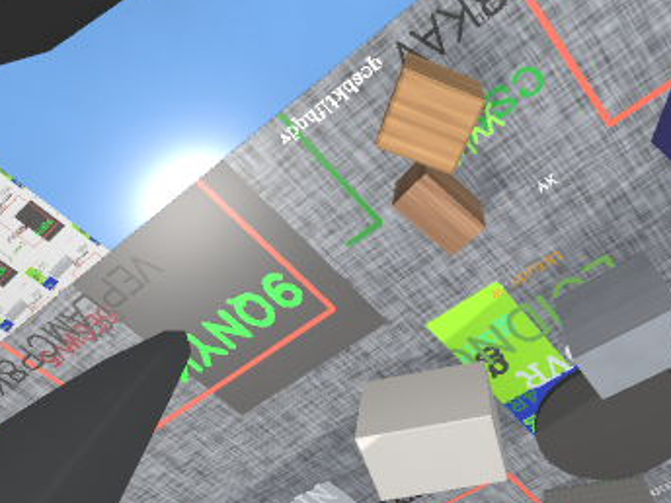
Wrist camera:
### what is distance of the coaster seen at [615, 425] to the camera
About 0.288m.

### Which sits in front relative to the camera, the spot at [338, 453] or the spot at [650, 207]?
It's the spot at [650, 207].

### I want to know how far the spot at [488, 355] is from the coaster seen at [615, 425].
Somewhere around 0.089m.

### Is the separation between the spot at [274, 227] and the camera under 0.42m? Answer yes or no.
Yes.

### So how far away from us is the spot at [488, 355] in this picture?
Around 0.281m.

### Could you estimate how far the block seen at [439, 207] is from the camera?
0.214m.

